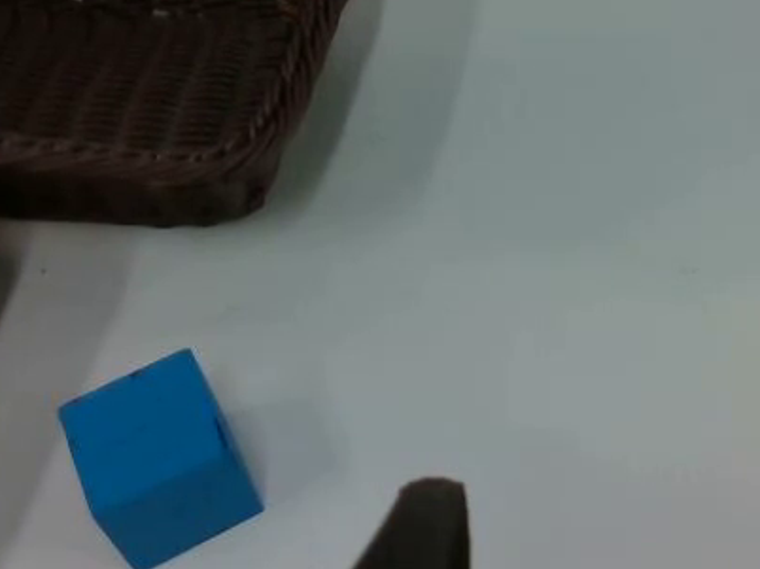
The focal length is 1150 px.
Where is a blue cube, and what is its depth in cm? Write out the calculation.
Position in the image: (157, 458)
Endpoints: (117, 378), (194, 545)
Span in pixels = √((194 - 117)² + (545 - 378)²) = 184 px
Physical span ≈ 6.6 cm
Depth = focal length × physical span / span in pixels = 1150 × 6.6 / 184 = 41.2 cm
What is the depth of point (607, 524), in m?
0.415
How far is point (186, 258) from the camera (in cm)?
51.3
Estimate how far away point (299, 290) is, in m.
0.496
